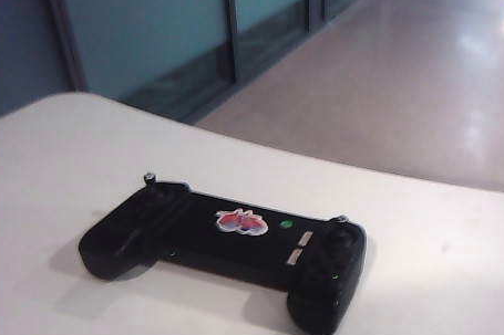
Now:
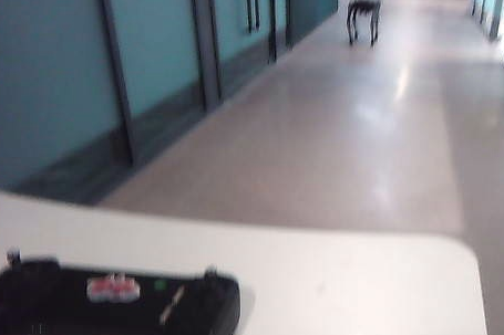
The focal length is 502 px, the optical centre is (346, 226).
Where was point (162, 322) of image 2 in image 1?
[288, 264]
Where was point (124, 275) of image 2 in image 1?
[251, 209]
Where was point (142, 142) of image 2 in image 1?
[244, 59]
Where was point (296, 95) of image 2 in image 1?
[400, 20]
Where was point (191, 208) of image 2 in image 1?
[286, 132]
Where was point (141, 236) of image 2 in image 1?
[261, 167]
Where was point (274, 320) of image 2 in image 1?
[396, 275]
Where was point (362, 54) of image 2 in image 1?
out of view
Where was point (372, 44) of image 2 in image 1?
out of view
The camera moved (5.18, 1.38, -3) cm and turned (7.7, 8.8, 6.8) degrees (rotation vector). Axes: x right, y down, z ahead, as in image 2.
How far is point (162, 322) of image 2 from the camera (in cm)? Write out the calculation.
In image 1: (288, 264)
Lens distortion: small
Corrected for the turn = (288, 264) rotated by (-7.7, -8.8, -6.8) degrees = (215, 347)
Shift in x = 215 − 162 = 53 px
Pixels from centre = 215 − 346 = -131 px
Depth = (focal length × move right − pixels from centre × move ahead) / shift = (502 × 5.18 − (-131) × (-3)) / 53 = (2600.36 − 393) / 53 = 2207.36 / 53 = 41.6 cm
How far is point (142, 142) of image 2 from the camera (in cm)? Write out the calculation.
In image 1: (244, 59)
Lens distortion: small
Corrected for the turn = (244, 59) rotated by (-7.7, -8.8, -6.8) degrees = (150, 143)
Shift in x = 150 − 142 = 8 px, too small to triangulate
Estimated depth ≈ 254.6 cm
